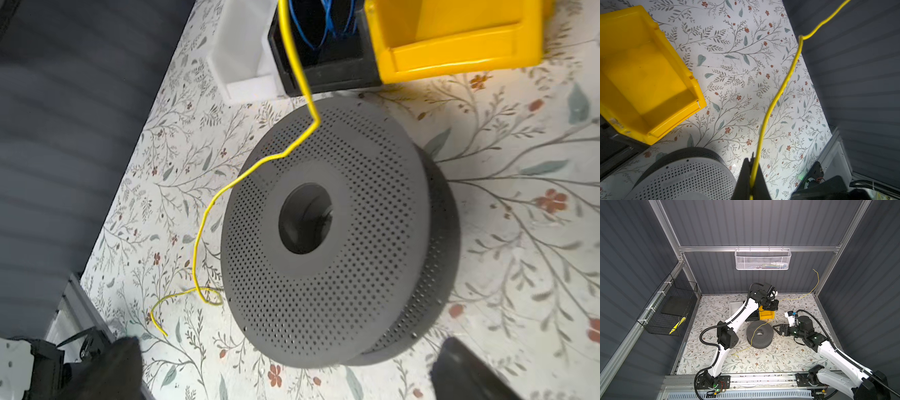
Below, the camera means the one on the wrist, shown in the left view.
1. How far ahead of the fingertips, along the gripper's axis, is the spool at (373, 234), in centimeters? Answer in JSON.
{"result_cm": 12.4}
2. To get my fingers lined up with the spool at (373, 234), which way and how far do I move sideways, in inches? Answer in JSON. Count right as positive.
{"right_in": 2.3}
